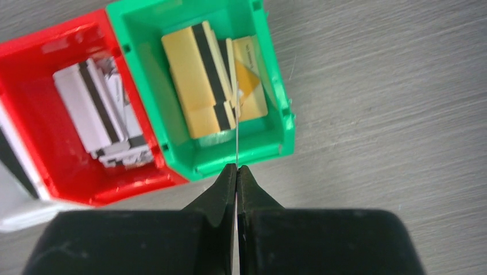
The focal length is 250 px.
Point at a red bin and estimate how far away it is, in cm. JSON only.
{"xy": [87, 183], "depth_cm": 27.4}
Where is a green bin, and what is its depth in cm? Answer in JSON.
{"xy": [144, 19], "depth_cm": 22.0}
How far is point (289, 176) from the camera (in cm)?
31.4
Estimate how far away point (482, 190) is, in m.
0.316
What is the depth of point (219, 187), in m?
0.105
